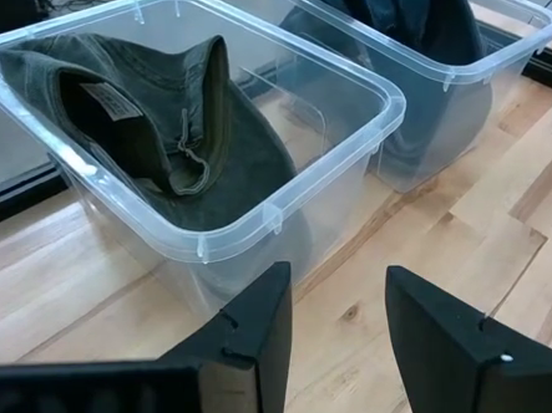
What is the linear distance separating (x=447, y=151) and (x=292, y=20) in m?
0.201

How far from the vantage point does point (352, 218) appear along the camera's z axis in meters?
0.385

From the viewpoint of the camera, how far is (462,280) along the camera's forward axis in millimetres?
339

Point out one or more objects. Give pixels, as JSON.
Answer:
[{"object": "green hat", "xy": [155, 121]}]

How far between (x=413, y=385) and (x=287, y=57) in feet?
0.901

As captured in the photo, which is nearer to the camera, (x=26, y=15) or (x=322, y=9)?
(x=322, y=9)

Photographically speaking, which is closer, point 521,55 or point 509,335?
point 509,335

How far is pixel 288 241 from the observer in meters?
0.272

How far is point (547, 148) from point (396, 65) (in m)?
0.274

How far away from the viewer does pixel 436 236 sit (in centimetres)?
37.0

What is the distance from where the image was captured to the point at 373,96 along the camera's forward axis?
270 millimetres

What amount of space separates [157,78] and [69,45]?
0.245 feet

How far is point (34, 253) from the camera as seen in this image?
36.2cm

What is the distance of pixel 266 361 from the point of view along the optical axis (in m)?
0.067

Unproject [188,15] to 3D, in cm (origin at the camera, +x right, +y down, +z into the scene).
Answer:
(-7.6, -16.9, 36.3)

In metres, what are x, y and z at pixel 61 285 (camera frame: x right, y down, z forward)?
(-0.174, 0.065, 0.340)

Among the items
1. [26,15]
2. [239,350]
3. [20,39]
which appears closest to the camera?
[239,350]

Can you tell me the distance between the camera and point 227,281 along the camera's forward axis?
251 mm
